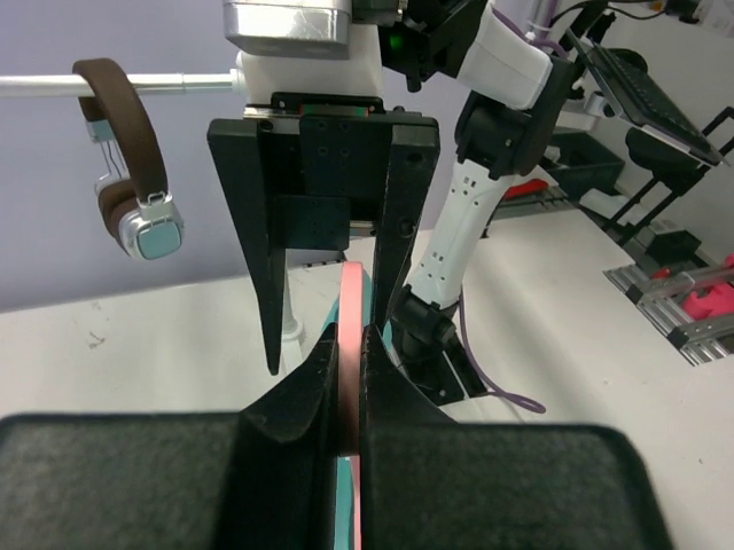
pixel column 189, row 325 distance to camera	743 mm
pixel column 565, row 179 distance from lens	2612 mm
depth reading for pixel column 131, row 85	405 mm
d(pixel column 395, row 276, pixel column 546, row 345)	645 mm
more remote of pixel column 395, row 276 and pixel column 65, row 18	Pixel column 65, row 18
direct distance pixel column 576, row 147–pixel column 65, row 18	2856 mm
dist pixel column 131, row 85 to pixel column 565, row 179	2618 mm
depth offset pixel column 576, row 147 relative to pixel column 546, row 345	2028 mm
